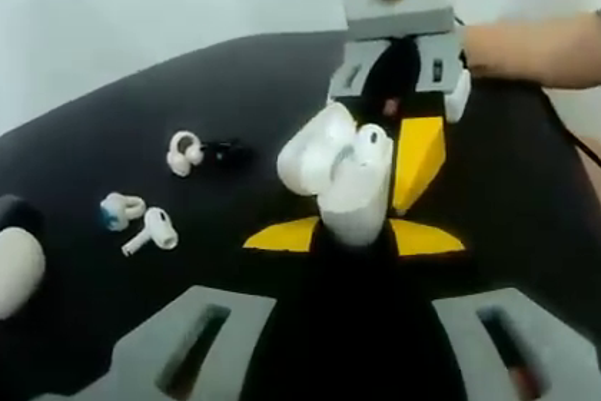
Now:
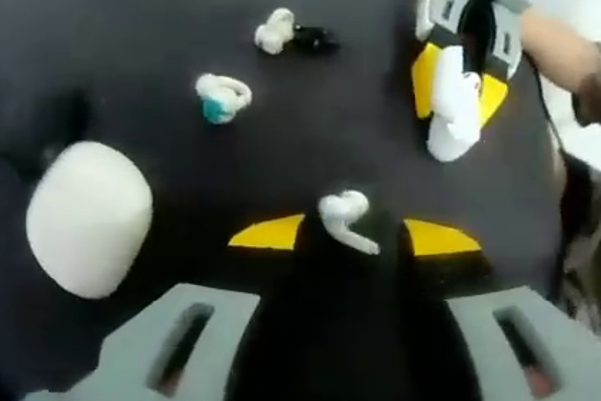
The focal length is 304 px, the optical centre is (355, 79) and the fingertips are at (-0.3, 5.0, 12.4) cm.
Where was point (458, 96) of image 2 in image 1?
[317, 159]
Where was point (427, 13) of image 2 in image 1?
[330, 93]
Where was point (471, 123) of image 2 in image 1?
[362, 185]
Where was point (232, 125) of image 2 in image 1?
[127, 232]
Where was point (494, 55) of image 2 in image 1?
[417, 91]
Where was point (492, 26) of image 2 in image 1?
[417, 64]
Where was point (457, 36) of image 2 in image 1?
[360, 97]
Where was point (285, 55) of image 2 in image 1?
[198, 174]
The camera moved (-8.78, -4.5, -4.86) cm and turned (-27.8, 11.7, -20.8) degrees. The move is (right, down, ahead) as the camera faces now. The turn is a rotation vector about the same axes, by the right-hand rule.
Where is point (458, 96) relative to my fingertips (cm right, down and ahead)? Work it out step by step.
Same point in image 1: (317, 159)
Lens distortion: small
Without the rotation = (317, 159) rotated by (27.8, -11.7, 20.8) degrees = (251, -21)
Disparity in x = 251 - 458 = -207 px
Pixels from centre = 251 - 355 = -104 px
Depth = (focal length * move right - pixels from centre * move ahead) / disparity = (304 * (-8.78) - (-104) * (-4.86)) / (-207) = (-2669.12 - 505.44) / (-207) = -3174.56 / (-207) = 15.3 cm
Right of the camera: about 5.5 cm
Down from the camera: about 0.9 cm
From the fingertips = (right, down, depth) - fingertips = (5.5, 0.9, 15.3) - (-0.3, 5.0, 12.4) = (5.8, -4.1, 2.9) cm
Between the fingers? no
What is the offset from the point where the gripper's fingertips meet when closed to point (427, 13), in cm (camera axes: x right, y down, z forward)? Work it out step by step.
Same point in image 1: (330, 93)
Lens distortion: small
Without the rotation = (330, 93) rotated by (27.8, -11.7, 20.8) degrees = (285, -88)
Disparity in x = 285 - 427 = -142 px
Pixels from centre = 285 - 355 = -70 px
Depth = (focal length * move right - pixels from centre * move ahead) / disparity = (304 * (-8.78) - (-70) * (-4.86)) / (-142) = (-2669.12 - 340.2) / (-142) = -3009.32 / (-142) = 21.2 cm
Right of the camera: about 5.2 cm
Down from the camera: about -4.8 cm
From the fingertips = (right, down, depth) - fingertips = (5.2, -4.8, 21.2) - (-0.3, 5.0, 12.4) = (5.5, -9.8, 8.8) cm
Between the fingers? no
